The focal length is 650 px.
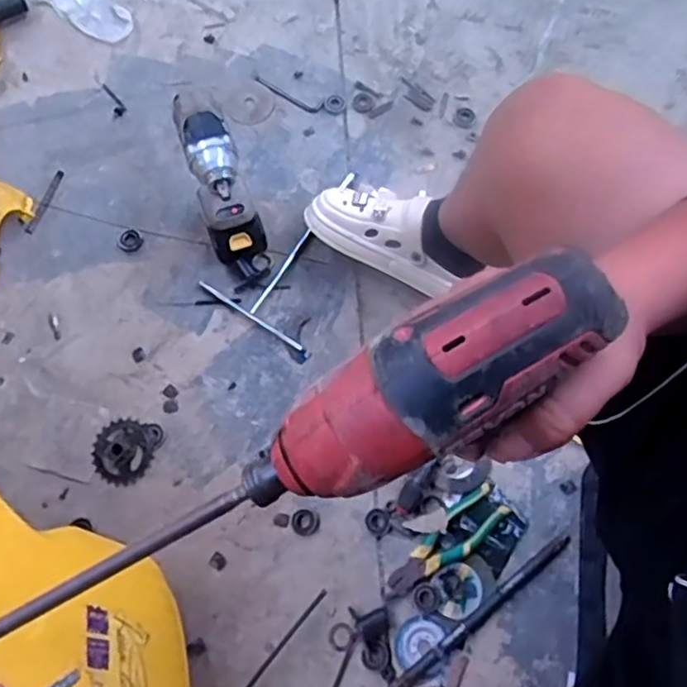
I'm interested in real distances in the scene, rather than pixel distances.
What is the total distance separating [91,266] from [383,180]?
506 mm

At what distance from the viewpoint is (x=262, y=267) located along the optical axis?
3.347 feet

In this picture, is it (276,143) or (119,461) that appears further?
(276,143)

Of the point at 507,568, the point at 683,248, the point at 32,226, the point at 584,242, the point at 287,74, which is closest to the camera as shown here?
the point at 683,248

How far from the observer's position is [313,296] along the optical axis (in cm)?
102.4

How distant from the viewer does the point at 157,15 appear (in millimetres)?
1197

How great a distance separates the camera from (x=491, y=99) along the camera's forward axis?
1183 mm

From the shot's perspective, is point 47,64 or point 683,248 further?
point 47,64

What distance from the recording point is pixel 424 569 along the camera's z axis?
89.3cm

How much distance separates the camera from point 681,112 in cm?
123.4

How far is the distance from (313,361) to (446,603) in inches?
14.95

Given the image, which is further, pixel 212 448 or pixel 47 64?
pixel 47 64

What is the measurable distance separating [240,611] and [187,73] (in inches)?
35.02

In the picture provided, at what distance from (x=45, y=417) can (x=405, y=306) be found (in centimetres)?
56.3

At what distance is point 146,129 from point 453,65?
0.599m

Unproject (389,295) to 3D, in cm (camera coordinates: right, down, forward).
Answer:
(7.5, -8.0, 103.7)

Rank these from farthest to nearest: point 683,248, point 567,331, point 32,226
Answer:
point 32,226
point 683,248
point 567,331

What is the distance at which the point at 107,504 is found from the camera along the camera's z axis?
3.037 feet

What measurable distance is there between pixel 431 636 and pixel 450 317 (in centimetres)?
75.0

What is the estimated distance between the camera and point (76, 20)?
46.19 inches

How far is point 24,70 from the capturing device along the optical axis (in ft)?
3.738

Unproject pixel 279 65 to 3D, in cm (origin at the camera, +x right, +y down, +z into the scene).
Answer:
(-12.1, -52.3, 117.3)

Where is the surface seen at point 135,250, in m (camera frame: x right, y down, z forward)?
(-0.332, -0.151, 1.037)
